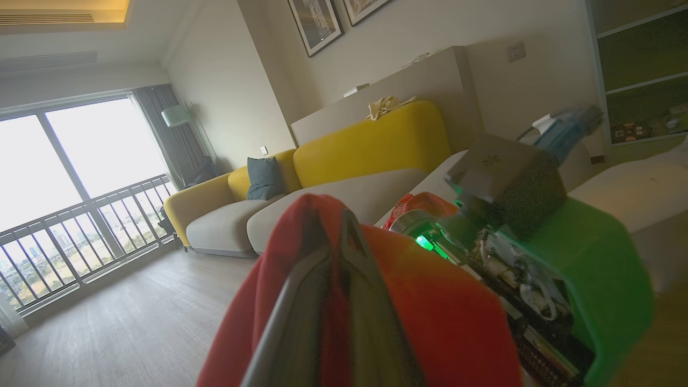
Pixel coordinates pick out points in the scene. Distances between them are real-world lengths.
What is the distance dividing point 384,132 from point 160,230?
10.142ft

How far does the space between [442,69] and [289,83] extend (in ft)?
4.939

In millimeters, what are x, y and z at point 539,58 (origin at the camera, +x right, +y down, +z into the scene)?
(1086, -697, 1399)

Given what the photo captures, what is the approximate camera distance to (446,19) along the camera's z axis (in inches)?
63.33

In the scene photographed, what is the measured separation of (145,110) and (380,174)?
10.406 ft

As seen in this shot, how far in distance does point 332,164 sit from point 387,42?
975 mm

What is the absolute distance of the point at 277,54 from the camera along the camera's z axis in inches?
94.65

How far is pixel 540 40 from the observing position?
136.6 centimetres

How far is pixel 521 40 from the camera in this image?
142.1 cm

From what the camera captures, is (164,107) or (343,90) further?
(164,107)

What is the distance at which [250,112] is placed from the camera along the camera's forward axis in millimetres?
2622

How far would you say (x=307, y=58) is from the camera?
92.27 inches

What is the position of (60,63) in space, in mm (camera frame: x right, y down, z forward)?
(-2820, -1229, 2477)

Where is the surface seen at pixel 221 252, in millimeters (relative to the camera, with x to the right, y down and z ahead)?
(-970, 538, 2124)

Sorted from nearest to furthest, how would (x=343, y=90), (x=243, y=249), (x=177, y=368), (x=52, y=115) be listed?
(x=177, y=368)
(x=243, y=249)
(x=343, y=90)
(x=52, y=115)

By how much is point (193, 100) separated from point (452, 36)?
2.944 m

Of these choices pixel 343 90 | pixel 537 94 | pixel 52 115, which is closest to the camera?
pixel 537 94

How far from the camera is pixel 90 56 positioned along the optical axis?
2586 mm

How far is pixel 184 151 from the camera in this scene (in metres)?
3.340

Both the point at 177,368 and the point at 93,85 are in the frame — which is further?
the point at 93,85

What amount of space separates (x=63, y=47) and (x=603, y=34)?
4.019 metres

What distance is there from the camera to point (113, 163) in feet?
9.695

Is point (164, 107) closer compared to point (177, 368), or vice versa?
point (177, 368)
